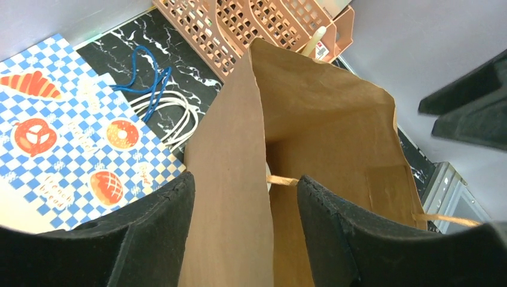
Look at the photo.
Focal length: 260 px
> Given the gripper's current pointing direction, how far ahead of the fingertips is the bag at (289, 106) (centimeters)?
11.0
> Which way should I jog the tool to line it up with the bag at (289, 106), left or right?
right
